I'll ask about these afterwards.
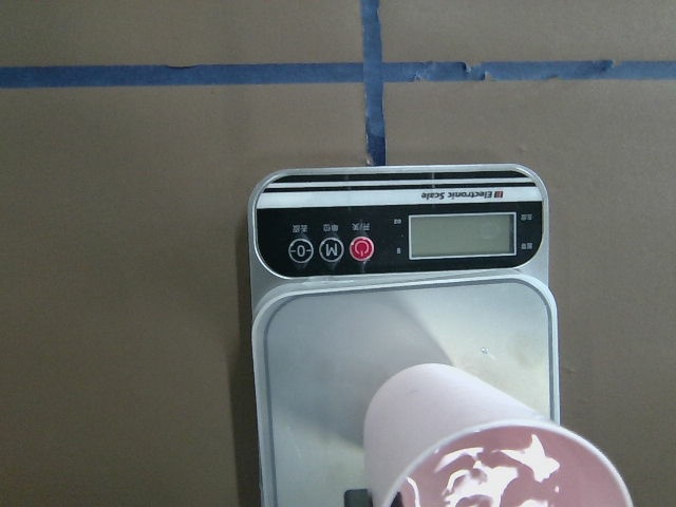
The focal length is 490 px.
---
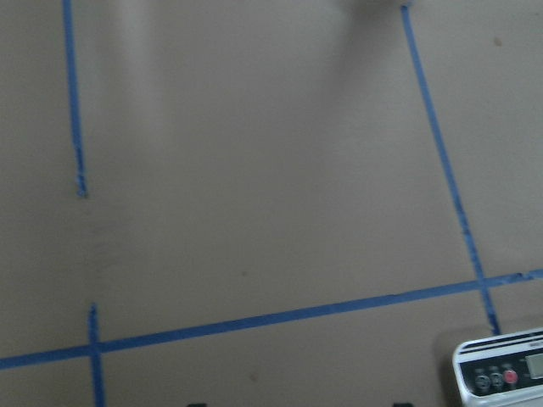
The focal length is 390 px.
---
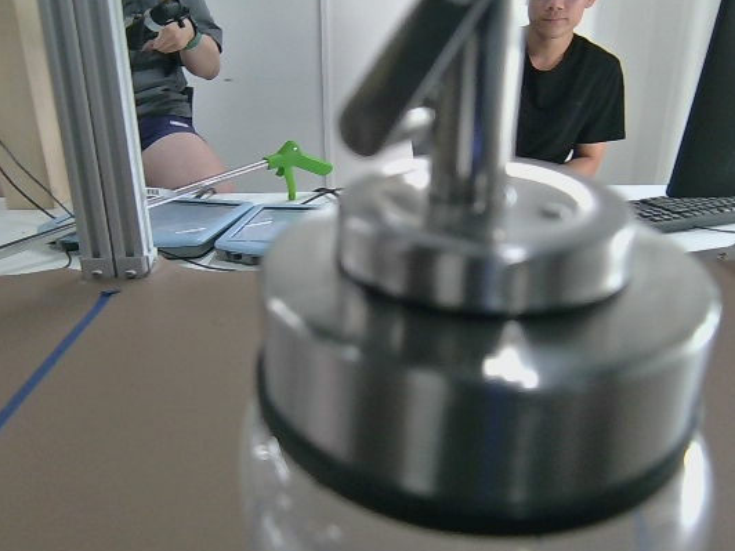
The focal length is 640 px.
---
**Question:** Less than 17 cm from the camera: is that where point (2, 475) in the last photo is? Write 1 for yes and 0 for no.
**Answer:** 0

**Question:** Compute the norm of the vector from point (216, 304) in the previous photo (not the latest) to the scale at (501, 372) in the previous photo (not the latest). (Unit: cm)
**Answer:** I'd say 29 cm.

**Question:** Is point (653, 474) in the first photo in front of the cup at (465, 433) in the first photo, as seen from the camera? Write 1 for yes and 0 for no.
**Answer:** 0

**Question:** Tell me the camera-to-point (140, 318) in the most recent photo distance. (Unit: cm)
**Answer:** Close to 56 cm.

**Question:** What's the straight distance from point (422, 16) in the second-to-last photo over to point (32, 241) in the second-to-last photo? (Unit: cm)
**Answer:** Best guess: 52 cm.

